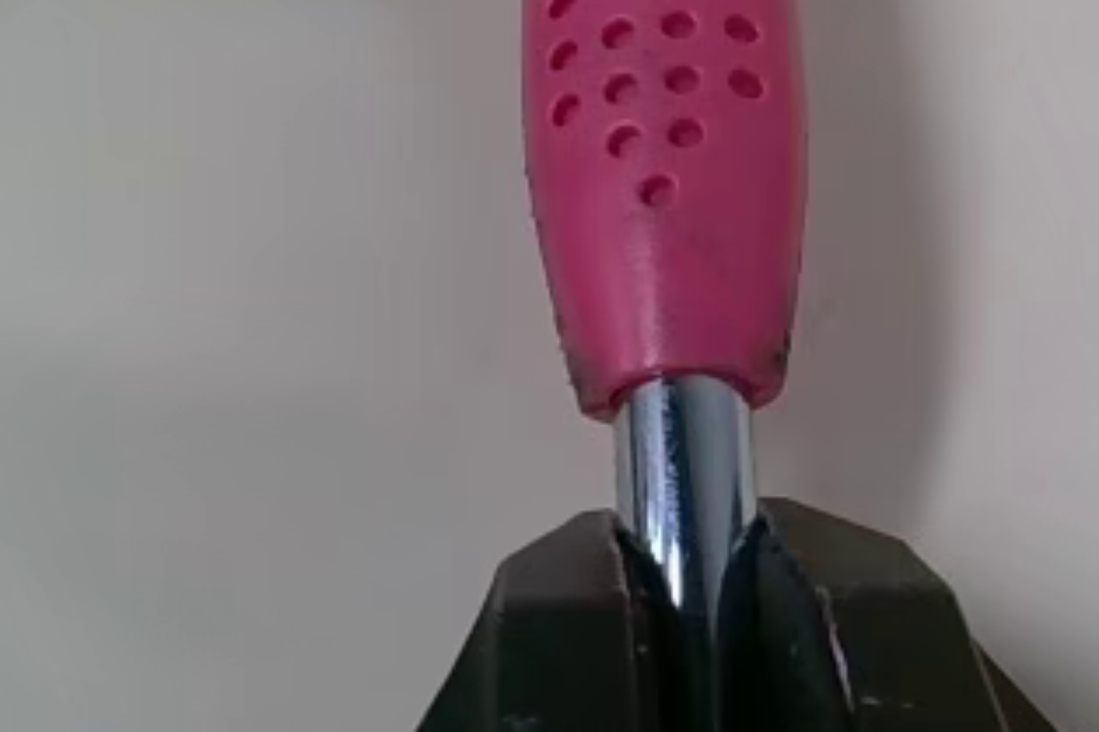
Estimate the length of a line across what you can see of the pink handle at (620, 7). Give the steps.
True size ≈ 2.1 cm
Opposite edges: (525, 9), (787, 5)
Apparent size = √((787 - 525)² + (9 - 5)²) = 262 px
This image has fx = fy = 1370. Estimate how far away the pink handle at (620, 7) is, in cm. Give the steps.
Depth = focal length · true size / apparent size = 1370 · 2.1 / 262 = 11.0 cm
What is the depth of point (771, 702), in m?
0.080
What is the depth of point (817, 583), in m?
0.077
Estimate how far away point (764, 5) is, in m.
0.105
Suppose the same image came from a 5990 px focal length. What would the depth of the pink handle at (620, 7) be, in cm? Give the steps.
Depth = focal length · true size / apparent size = 5990 · 2.1 / 262 = 48.0 cm
